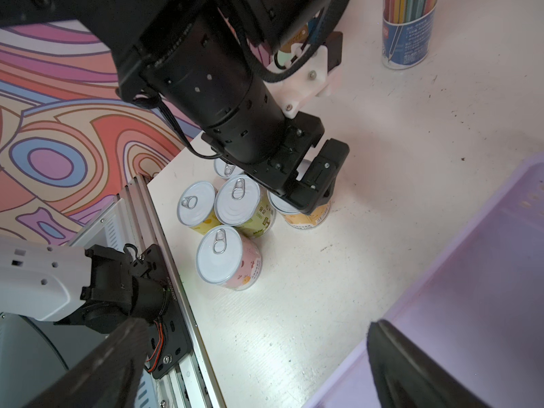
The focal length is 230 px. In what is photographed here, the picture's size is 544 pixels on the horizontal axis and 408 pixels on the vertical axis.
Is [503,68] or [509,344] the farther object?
[503,68]

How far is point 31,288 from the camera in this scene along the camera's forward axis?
0.211 metres

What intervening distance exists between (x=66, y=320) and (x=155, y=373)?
0.469 ft

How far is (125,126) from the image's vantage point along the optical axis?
477 millimetres

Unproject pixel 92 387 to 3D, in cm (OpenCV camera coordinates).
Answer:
(-5.1, 4.9, 6.3)

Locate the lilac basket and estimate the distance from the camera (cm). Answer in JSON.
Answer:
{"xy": [510, 282], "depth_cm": 23.8}

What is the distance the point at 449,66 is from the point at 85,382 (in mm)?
492

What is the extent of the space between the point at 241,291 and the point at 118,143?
0.409 meters

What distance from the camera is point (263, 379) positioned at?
11.10 inches

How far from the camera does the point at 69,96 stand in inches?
15.66

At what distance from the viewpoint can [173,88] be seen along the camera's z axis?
0.129 metres

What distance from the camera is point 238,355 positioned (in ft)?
0.998

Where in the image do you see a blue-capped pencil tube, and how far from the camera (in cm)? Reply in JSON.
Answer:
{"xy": [405, 35], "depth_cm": 34.0}

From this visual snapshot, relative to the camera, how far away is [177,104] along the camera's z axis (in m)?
0.142

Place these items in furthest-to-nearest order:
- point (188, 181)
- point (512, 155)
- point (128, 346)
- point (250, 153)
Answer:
point (188, 181)
point (512, 155)
point (250, 153)
point (128, 346)

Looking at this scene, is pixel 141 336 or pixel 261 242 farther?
pixel 261 242

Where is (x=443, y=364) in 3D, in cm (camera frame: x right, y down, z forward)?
(16.6, 14.6, 23.1)

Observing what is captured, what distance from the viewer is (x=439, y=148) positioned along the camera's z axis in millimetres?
314

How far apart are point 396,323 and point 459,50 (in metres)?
0.382

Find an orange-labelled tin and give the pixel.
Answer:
[302, 215]
